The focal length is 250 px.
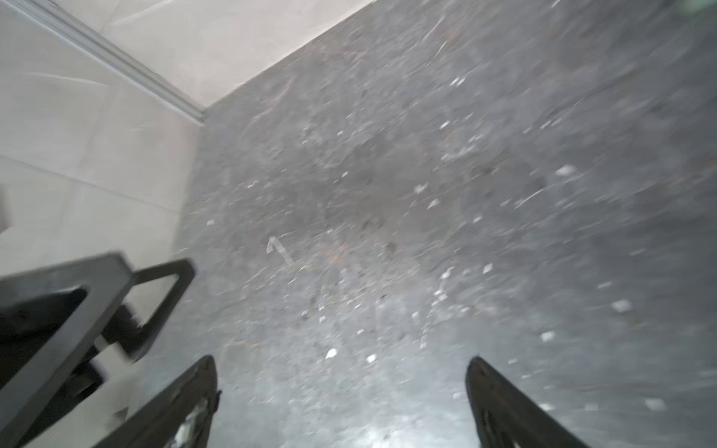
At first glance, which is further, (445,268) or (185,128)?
(185,128)

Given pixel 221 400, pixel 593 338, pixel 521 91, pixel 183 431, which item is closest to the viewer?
pixel 183 431

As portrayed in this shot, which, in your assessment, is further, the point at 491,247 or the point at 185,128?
the point at 185,128

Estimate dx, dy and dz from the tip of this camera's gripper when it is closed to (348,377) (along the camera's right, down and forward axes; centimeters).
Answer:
(0.7, 10.6, 18.0)

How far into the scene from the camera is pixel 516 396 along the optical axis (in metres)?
0.070

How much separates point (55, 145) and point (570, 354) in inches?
33.54

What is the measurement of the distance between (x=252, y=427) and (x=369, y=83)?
47.4cm

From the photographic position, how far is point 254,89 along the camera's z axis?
22.28 inches

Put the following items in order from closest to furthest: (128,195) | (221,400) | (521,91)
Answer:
(521,91) < (221,400) < (128,195)

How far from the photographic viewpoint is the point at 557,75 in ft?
0.783

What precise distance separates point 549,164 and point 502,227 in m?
0.065

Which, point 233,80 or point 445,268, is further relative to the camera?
point 233,80

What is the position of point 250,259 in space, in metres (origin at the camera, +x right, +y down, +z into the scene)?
(-0.154, 0.055, 0.419)

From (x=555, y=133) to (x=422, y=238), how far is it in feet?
0.483

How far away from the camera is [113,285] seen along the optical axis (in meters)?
0.113

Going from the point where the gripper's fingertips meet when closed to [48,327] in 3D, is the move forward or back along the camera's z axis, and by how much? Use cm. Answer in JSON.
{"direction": "forward", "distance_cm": 2.5}

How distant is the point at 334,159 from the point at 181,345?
0.426 metres

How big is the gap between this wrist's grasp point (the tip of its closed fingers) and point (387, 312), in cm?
18.6

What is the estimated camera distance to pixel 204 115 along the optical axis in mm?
745

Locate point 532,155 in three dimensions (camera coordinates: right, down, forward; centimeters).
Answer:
(17.7, -6.0, 23.3)

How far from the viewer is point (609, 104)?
0.212m

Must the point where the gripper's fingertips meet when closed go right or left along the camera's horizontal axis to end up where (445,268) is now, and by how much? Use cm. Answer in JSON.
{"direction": "right", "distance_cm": 10.3}

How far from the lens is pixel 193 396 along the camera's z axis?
79 mm

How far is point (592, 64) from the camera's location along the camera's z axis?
0.226 metres

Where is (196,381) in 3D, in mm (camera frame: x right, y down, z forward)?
(-47, 48, 81)

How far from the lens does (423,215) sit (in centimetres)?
27.6

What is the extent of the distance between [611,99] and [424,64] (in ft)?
0.632
